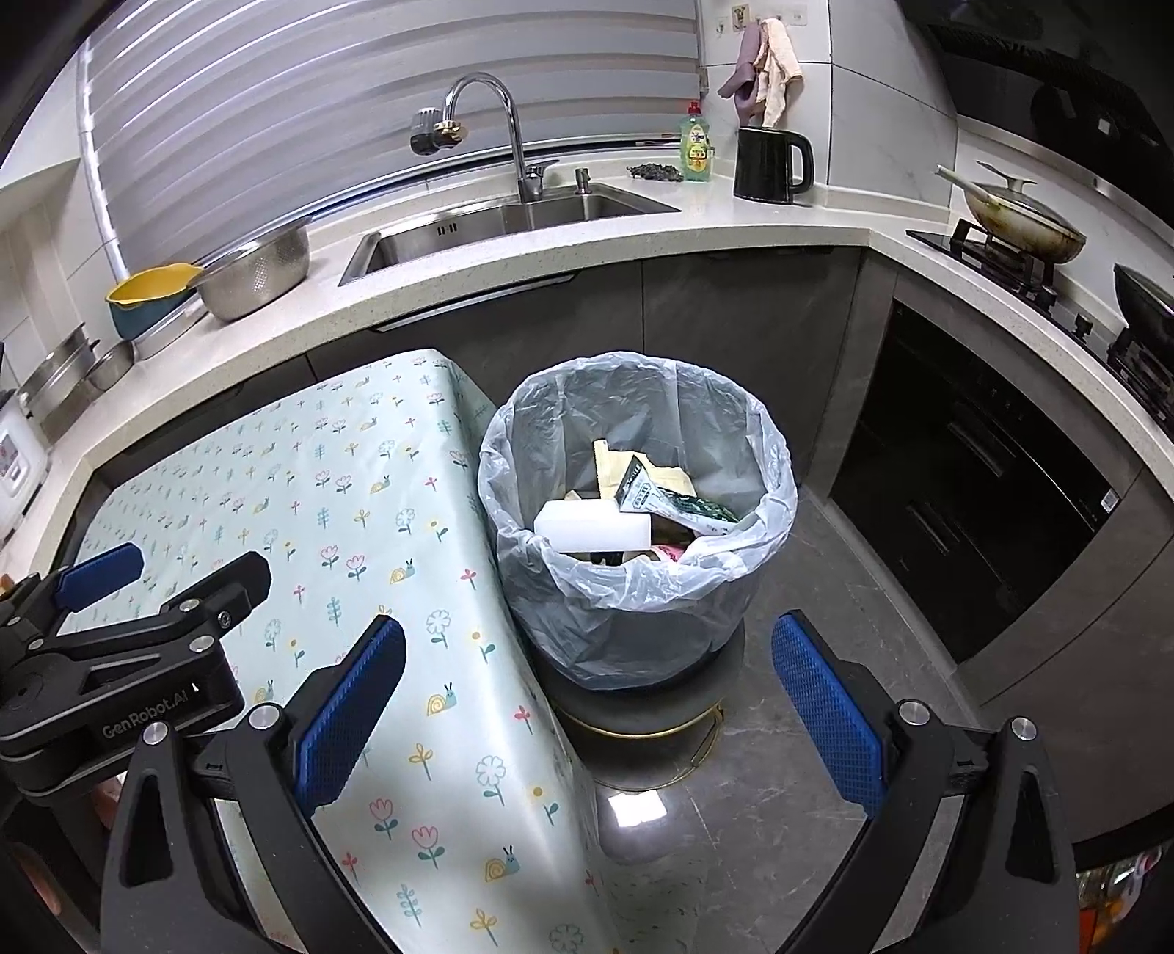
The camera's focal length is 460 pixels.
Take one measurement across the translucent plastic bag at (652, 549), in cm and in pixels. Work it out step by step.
Real size ≈ 29.8 cm
Edge pixels: (604, 354), (683, 670)
Apparent size = √((683 − 604)² + (670 − 354)²) = 326 px
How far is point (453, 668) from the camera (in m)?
0.239
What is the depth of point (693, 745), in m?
0.813
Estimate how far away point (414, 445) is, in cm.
37.8
